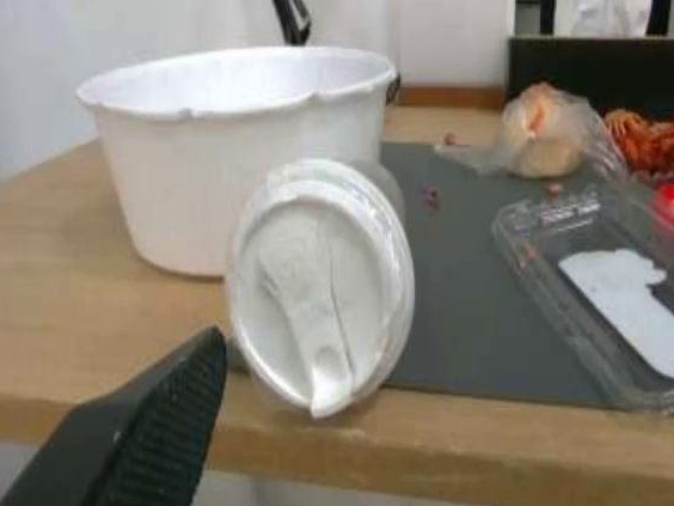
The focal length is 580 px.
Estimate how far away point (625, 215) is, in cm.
42.7
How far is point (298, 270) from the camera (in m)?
0.255
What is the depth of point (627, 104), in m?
0.735
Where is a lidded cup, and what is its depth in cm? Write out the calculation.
Location: (320, 285)
Edges: (226, 297), (414, 280)
Size in pixels = sqrt((414 - 226)**2 + (297 - 280)**2) = 189 px
True size ~ 8.5 cm
Depth = focal length * true size / size in pixels = 580 * 8.5 / 189 = 26.1 cm
